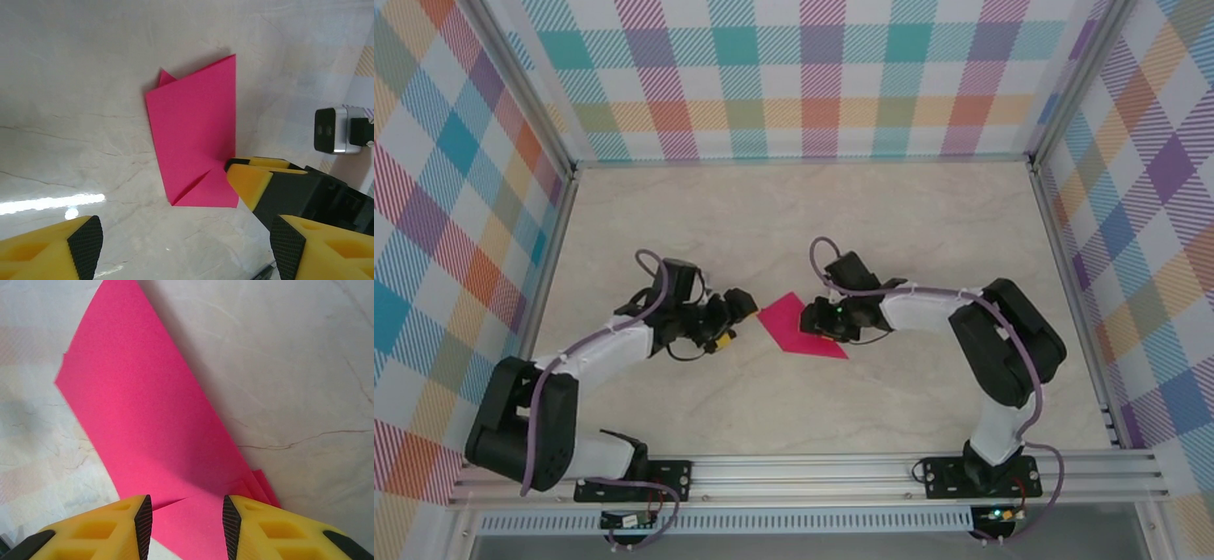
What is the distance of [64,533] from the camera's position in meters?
0.06

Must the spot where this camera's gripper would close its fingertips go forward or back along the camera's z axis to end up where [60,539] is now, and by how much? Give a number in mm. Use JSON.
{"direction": "back", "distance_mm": 33}

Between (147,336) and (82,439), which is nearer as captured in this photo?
(147,336)

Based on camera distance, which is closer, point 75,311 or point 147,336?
point 147,336

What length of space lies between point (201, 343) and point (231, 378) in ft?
0.06

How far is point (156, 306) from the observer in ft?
0.31

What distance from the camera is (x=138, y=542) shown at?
7.4 centimetres

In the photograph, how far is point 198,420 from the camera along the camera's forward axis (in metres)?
0.09

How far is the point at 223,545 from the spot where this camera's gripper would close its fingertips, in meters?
0.03

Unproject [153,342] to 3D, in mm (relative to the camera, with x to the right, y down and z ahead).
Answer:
(-13, -33, 97)

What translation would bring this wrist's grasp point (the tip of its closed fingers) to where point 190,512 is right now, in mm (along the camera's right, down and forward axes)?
(2, 8, 16)

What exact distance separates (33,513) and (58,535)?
24.8cm

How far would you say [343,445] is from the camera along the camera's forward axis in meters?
0.07

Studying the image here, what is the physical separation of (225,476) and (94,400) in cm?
8.6

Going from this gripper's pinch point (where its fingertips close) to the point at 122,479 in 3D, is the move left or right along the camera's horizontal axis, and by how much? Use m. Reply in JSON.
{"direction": "left", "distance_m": 0.038}

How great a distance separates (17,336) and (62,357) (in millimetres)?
66

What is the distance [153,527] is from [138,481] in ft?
0.09

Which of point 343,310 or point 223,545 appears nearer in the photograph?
point 343,310

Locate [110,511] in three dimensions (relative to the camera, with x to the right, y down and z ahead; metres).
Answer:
(-0.024, 0.030, 0.075)

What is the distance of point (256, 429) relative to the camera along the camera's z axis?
3.26 inches

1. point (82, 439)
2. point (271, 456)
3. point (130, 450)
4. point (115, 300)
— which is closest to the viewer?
point (271, 456)

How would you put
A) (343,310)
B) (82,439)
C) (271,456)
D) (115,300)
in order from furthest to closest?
(82,439)
(115,300)
(271,456)
(343,310)

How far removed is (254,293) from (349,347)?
0.03 m

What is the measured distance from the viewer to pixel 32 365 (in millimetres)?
171

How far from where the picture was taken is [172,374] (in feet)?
0.31

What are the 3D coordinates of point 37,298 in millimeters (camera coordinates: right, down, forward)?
(-93, -78, 144)

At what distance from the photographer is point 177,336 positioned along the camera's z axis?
92 mm
